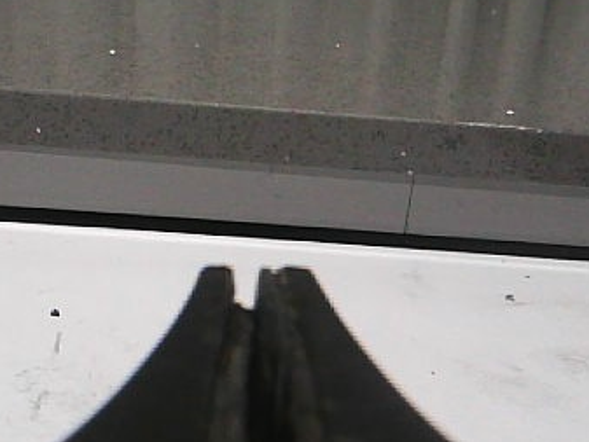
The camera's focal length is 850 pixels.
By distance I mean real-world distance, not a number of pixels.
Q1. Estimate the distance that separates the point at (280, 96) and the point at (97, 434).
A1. about 20.5 in

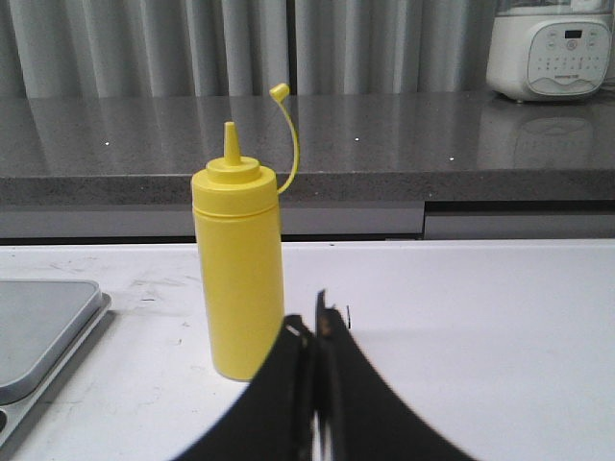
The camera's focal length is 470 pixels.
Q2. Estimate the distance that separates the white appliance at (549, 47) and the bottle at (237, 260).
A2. about 29.9 in

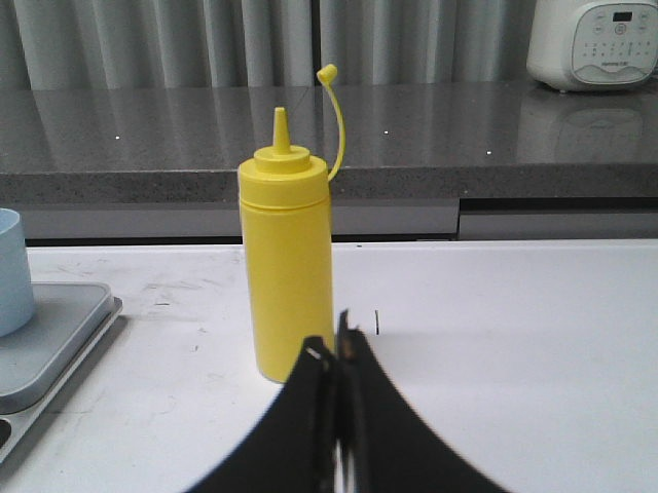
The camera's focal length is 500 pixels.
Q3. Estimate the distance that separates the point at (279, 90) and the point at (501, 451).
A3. about 35.5 in

